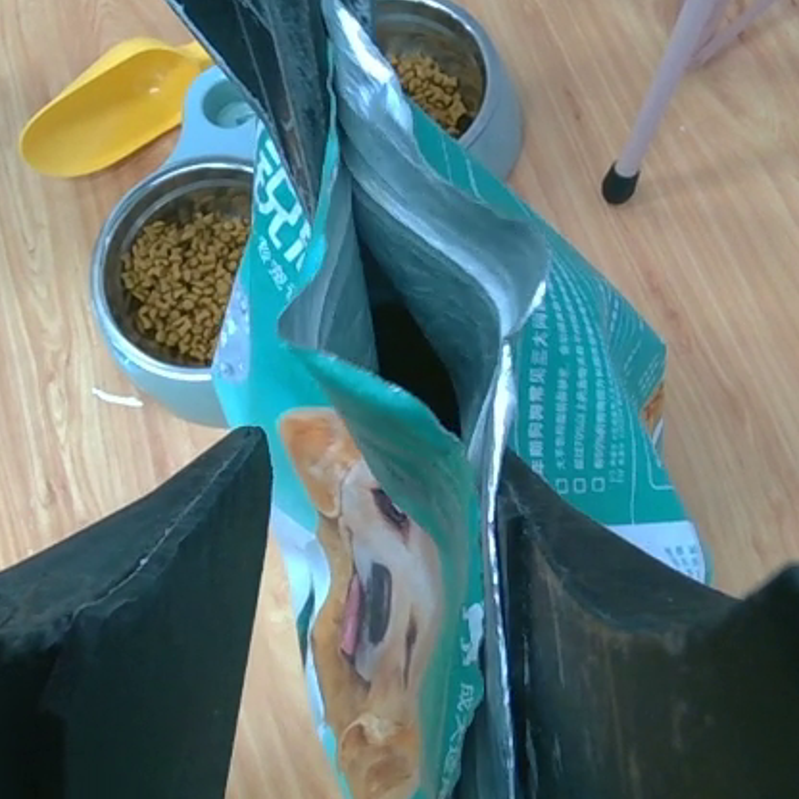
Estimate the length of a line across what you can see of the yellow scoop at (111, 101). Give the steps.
Real size: about 5.9 cm
Opposite edges: (86, 72), (147, 143)
Size in pixels = sqrt((147 - 86)^2 + (143 - 72)^2) = 94 px
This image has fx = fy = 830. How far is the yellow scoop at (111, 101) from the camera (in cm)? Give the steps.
Depth = focal length * real size / size in pixels = 830 * 5.9 / 94 = 52.1 cm
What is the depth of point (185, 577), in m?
0.093
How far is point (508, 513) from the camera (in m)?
0.105
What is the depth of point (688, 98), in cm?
53.1
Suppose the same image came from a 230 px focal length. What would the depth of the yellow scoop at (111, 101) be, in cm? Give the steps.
Depth = focal length * real size / size in pixels = 230 * 5.9 / 94 = 14.4 cm
